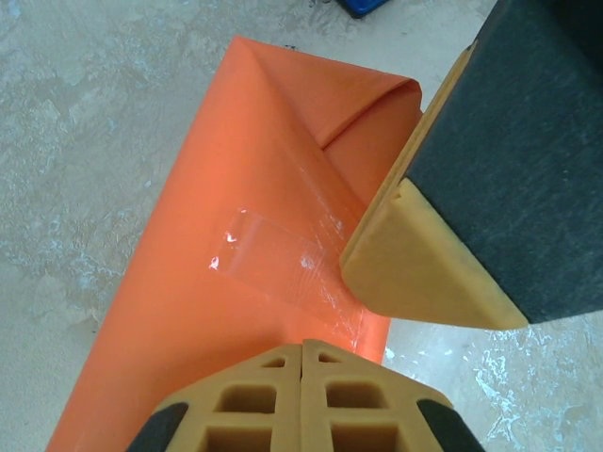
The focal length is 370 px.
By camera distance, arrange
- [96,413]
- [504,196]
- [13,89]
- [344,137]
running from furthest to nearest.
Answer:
1. [13,89]
2. [344,137]
3. [96,413]
4. [504,196]

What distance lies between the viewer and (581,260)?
6.2cm

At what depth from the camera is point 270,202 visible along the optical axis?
10.2 cm

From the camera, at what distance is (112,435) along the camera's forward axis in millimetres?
84

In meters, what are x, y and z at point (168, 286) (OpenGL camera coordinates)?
(-0.033, -0.016, -0.093)

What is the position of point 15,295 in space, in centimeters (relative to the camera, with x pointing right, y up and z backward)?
(-17.1, -4.3, -22.0)

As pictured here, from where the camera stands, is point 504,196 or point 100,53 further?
point 100,53

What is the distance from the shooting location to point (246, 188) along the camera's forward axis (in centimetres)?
10.2

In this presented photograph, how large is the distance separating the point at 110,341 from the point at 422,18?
0.374 metres

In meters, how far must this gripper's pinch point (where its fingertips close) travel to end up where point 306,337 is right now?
0.005

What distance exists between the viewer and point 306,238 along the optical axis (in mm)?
101

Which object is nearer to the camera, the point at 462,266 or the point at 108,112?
the point at 462,266

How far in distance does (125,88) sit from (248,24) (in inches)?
4.51

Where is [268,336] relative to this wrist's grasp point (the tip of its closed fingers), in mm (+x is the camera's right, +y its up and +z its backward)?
(-8, 5, 0)

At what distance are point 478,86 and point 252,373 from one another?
6.8cm

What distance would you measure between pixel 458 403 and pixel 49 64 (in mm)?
378

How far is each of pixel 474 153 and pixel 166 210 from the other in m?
0.078

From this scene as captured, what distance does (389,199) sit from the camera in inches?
2.78

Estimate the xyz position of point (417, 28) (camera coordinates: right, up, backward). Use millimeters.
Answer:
(112, 181, -338)

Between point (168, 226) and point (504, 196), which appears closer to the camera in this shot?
point (504, 196)

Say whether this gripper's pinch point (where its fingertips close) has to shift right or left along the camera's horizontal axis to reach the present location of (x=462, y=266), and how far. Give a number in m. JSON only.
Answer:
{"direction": "right", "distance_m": 0.029}

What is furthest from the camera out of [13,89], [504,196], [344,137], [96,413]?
[13,89]

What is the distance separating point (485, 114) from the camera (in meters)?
0.061

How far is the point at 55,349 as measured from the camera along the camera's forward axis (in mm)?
216

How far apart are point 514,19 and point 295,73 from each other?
2.86 inches

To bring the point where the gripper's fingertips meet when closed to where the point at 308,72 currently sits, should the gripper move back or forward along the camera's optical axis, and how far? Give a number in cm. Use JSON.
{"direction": "forward", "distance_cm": 2.6}

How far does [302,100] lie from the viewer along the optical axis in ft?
0.378
